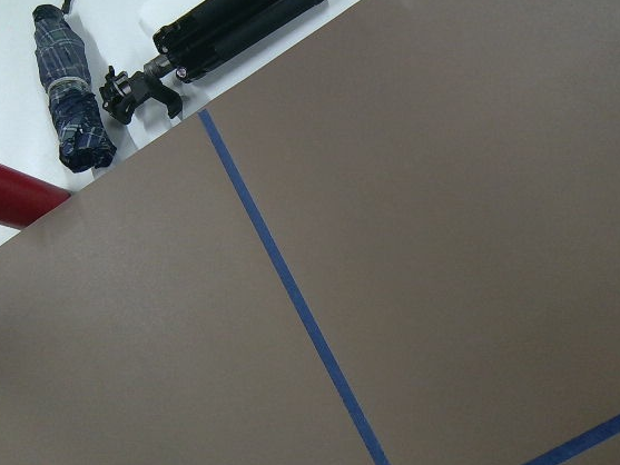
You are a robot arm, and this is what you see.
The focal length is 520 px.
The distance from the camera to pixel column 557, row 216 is 387 millimeters.
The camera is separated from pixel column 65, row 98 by 615 millimeters.
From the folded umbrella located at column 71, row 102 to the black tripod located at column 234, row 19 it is 214 millimeters.
